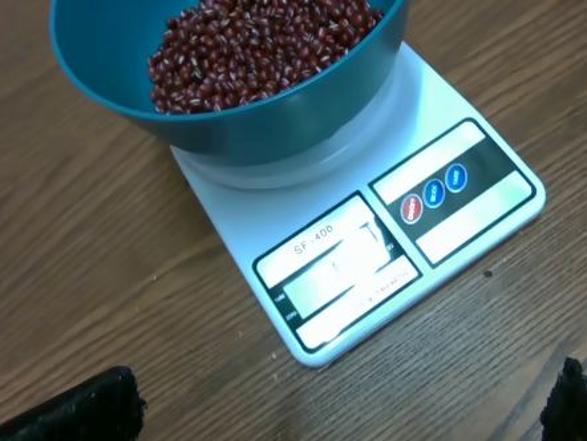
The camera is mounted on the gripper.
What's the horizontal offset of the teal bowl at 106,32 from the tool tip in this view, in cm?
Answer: Just about 12.4 centimetres left.
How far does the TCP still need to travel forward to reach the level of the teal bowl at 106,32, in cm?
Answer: Something like 17.1 centimetres.
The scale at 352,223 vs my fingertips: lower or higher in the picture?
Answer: In the picture, the scale at 352,223 appears higher than the fingertips.
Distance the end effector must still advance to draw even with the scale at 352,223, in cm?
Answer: About 13.3 centimetres, forward only.
